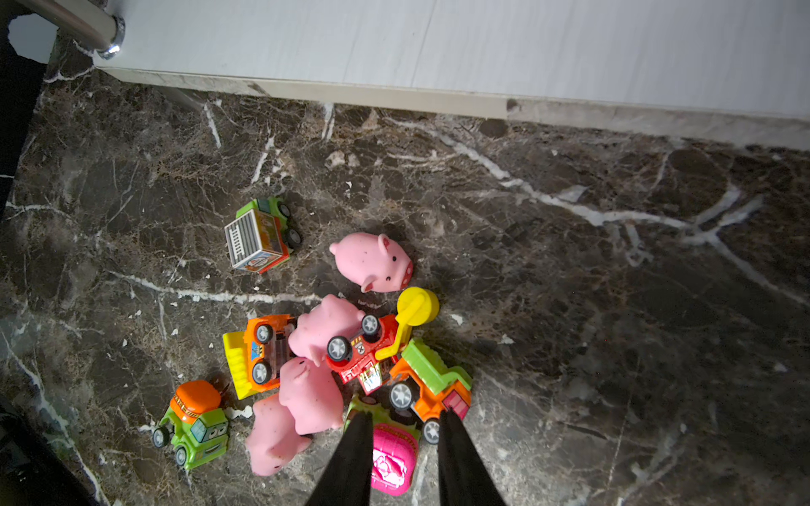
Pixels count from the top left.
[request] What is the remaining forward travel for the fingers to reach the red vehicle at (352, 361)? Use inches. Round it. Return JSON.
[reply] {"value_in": 2}
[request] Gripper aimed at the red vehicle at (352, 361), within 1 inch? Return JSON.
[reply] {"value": false}
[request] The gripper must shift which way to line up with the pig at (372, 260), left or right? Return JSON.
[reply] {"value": "left"}
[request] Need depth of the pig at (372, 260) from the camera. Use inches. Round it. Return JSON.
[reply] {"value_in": 6}
